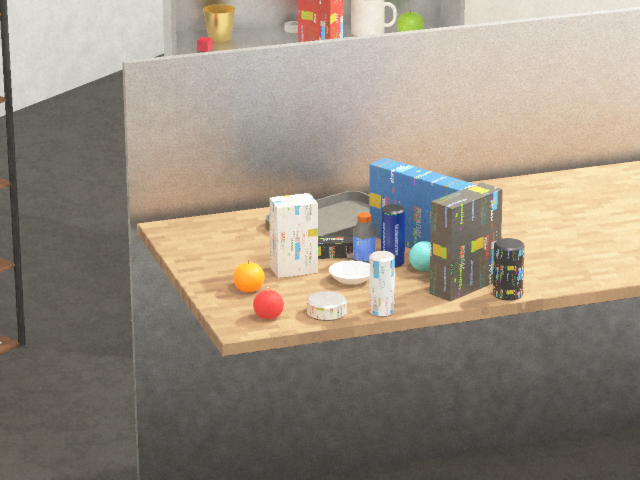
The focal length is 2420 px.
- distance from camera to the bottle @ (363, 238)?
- Its depth is about 5.35 meters.
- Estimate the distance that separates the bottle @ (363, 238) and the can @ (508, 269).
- I'd say 0.36 meters.
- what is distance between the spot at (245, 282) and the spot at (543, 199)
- Somewhere around 0.90 meters.
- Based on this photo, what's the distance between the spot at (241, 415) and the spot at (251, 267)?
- 0.80 meters
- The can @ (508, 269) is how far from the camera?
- Its depth is about 5.18 meters.
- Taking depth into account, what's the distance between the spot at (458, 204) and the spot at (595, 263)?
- Straight line: 0.43 meters.
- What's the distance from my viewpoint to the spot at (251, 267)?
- Somewhere near 5.23 meters.
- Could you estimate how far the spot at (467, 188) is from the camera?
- I'd estimate 5.23 meters.
